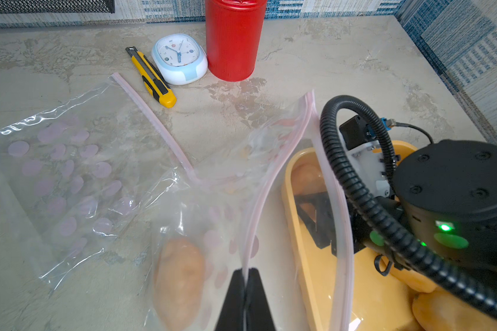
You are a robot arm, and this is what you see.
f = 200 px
Question: 2 in: is the clock wider than that?
(a) Yes
(b) No
Answer: a

